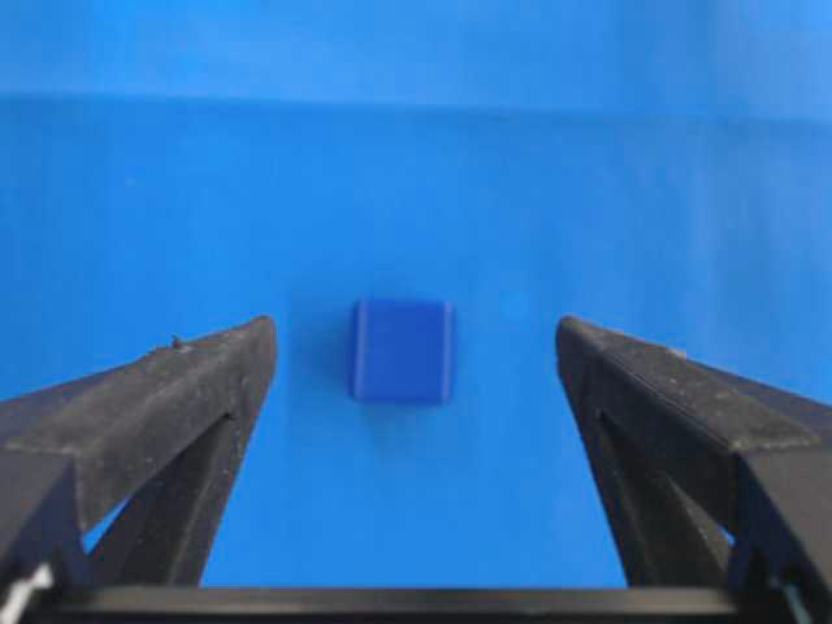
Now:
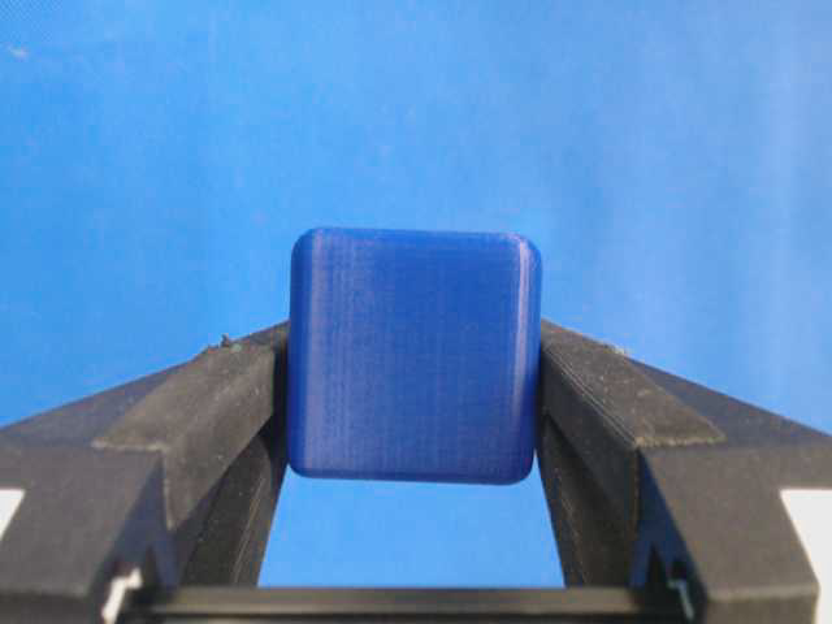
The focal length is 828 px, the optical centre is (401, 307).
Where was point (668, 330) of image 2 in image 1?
hidden
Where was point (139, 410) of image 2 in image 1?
on the gripper
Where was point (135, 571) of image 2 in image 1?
on the gripper
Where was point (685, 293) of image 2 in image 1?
hidden
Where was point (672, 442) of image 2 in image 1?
on the gripper
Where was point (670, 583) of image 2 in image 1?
on the gripper
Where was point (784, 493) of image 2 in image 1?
moved
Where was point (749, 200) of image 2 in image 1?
[688, 286]
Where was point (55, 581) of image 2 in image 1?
on the gripper
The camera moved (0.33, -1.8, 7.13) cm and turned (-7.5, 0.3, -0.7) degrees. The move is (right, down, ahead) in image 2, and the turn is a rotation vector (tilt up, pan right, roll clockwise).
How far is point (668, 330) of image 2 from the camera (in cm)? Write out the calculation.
Match in image 1: hidden, so can't triangulate
Depth ≈ 28.1 cm
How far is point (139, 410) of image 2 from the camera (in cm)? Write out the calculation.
Match in image 1: it moves with the camera, so can't triangulate
Depth ≈ 10.7 cm
